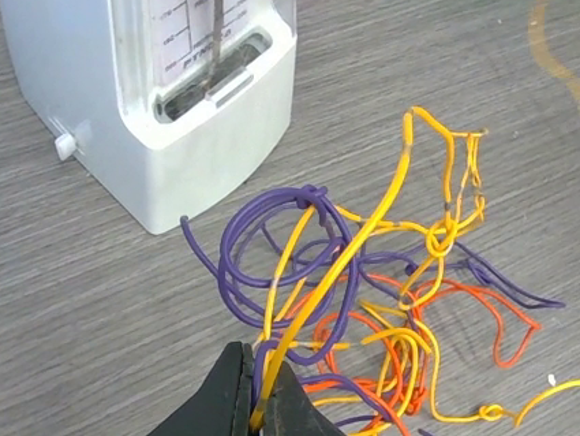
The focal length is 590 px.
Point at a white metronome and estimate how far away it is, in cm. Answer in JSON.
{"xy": [153, 49], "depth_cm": 19.1}
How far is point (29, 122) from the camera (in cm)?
27.4
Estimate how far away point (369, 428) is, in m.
0.263
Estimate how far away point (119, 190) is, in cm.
25.9
